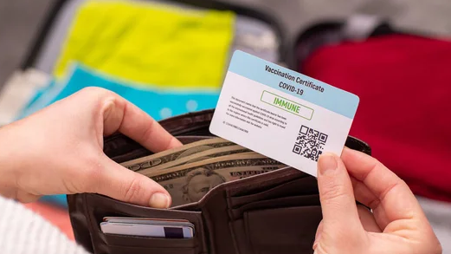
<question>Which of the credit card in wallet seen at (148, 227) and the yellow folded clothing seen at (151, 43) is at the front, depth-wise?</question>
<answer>The credit card in wallet.</answer>
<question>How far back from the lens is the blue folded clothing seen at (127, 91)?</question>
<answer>799 mm.</answer>
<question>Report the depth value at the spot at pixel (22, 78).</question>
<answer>864 mm.</answer>
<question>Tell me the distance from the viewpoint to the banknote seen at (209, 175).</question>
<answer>563 mm.</answer>
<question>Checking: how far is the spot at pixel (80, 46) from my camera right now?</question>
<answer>865 mm.</answer>
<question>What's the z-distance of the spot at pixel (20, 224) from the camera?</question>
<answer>490 mm.</answer>
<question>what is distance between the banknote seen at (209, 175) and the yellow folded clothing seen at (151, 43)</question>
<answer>335 mm.</answer>
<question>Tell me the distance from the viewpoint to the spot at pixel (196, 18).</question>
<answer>865 mm.</answer>
